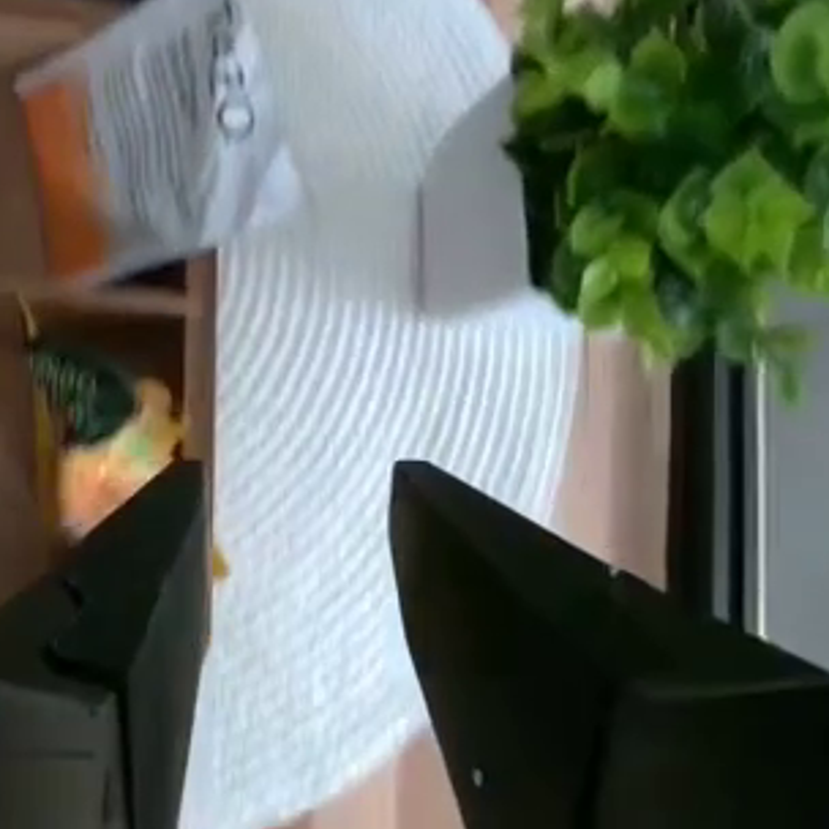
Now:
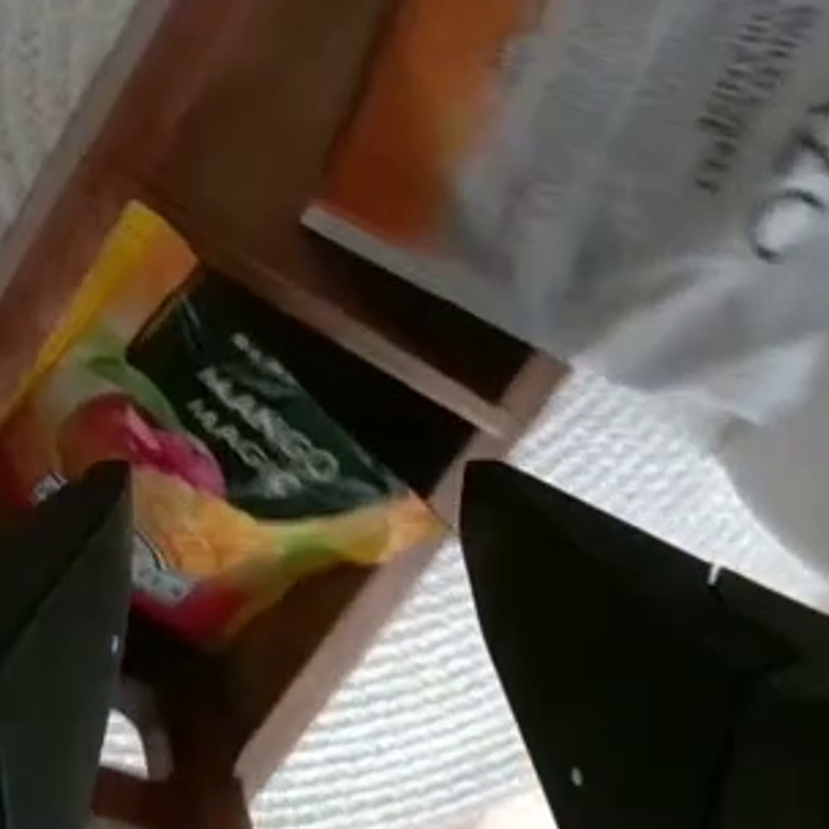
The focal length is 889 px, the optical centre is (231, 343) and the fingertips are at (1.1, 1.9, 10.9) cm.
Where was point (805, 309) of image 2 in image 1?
[269, 139]
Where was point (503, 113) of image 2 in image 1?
[105, 165]
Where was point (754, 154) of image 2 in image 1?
[202, 97]
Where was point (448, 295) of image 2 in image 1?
[136, 266]
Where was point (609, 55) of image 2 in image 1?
[129, 106]
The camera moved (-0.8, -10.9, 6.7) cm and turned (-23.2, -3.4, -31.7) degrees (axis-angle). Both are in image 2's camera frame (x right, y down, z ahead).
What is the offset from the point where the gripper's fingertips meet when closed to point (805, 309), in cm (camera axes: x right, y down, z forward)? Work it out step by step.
Match in image 1: (269, 139)
Lens distortion: small
Corrected for the turn = (269, 139) rotated by (23.2, 3.4, 31.7) degrees = (566, -205)
Parallax in y = -205 - 309 = -514 px
Pixels from centre = -205 - 343 = -548 px
Depth = (focal length · move down - pixels from centre · move ahead) / parallax = (889 · (-10.9) - (-548) · 6.7) / (-514) = (-9690.1 - (-3671.6)) / (-514) = -6018.5 / (-514) = 11.7 cm
Right of the camera = (x - centre x) · depth / focal length = (805 - 231) · 11.7 / 889 = 7.6 cm
Down from the camera = (y - centre y) · depth / focal length = (309 - 343) · 11.7 / 889 = -0.4 cm
Offset = (right, down, depth) - fingertips = (7.6, -0.4, 11.7) - (1.1, 1.9, 10.9) = (6.5, -2.3, 0.8) cm
Between the fingers? no
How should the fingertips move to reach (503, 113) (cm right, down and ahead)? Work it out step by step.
Match in image 1: (105, 165)
Lens distortion: small
Corrected for the turn = (105, 165) rotated by (23.2, 3.4, 31.7) degrees = (382, -283)
Parallax in y = -283 - 113 = -396 px
Pixels from centre = -283 - 343 = -626 px
Depth = (focal length · move down - pixels from centre · move ahead) / parallax = (889 · (-10.9) - (-626) · 6.7) / (-396) = (-9690.1 - (-4194.2)) / (-396) = -5495.9 / (-396) = 13.9 cm
Right of the camera = (x - centre x) · depth / focal length = (503 - 231) · 13.9 / 889 = 4.3 cm
Down from the camera = (y - centre y) · depth / focal length = (113 - 343) · 13.9 / 889 = -3.6 cm
Offset = (right, down, depth) - fingertips = (4.3, -3.6, 13.9) - (1.1, 1.9, 10.9) = (3.2, -5.5, 3.0) cm
Between the fingers? no
